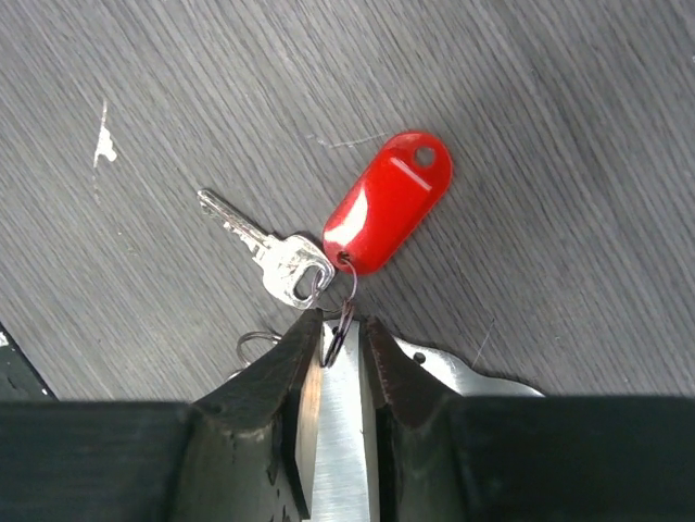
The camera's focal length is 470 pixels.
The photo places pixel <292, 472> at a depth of 2.8 inches.
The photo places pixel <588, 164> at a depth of 4.9 inches.
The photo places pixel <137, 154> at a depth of 6.3 inches.
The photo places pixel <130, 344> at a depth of 7.3 inches.
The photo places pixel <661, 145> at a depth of 4.7 inches.
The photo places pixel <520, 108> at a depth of 4.9 inches.
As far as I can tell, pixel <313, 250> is 6.0 inches from the camera.
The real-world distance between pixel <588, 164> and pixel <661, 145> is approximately 0.7 inches.
